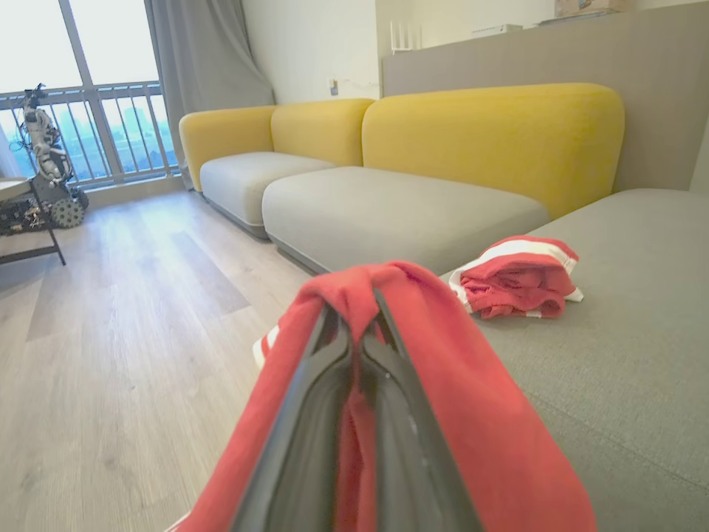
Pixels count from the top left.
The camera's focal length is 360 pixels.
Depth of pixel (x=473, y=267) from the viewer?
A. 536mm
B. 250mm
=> A
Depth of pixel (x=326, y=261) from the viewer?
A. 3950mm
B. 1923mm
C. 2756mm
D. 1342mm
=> D
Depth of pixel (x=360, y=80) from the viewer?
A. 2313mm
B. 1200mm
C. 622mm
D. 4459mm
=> A
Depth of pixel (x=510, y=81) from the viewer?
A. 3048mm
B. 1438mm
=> B
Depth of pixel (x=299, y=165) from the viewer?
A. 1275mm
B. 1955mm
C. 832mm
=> B
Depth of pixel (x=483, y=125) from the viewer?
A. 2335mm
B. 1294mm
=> B
